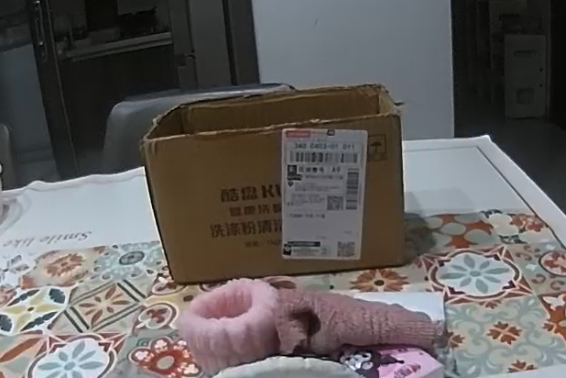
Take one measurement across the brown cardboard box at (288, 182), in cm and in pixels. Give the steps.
True size: about 22.8 cm
Endpoints: (150, 194), (401, 173)
Size in the image = sqrt((401 - 150)^2 + (194 - 173)^2) = 252 px
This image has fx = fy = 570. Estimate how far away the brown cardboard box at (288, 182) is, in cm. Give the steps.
Distance = focal length * true size / size in the image = 570 * 22.8 / 252 = 51.6 cm
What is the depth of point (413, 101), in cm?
168.5
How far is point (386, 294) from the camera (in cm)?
49.3
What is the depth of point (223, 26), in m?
1.640
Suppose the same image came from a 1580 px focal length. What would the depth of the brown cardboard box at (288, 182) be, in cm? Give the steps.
Distance = focal length * true size / size in the image = 1580 * 22.8 / 252 = 143.0 cm
